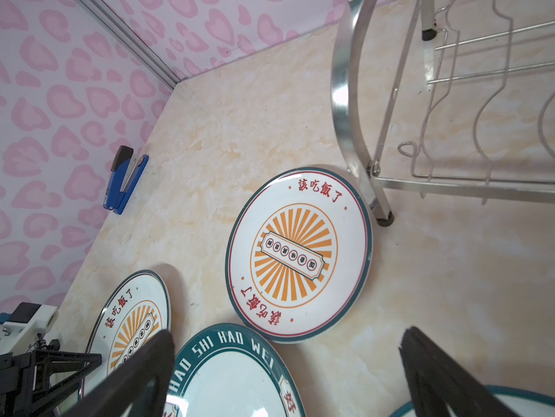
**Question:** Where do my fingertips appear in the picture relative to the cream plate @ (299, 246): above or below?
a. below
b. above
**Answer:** a.

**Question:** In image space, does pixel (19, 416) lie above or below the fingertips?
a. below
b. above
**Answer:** a.

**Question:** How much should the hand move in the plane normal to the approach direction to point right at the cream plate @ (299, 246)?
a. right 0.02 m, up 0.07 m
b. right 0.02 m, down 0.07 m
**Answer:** b.

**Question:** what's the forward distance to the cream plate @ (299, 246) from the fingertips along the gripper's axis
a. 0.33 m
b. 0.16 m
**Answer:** b.

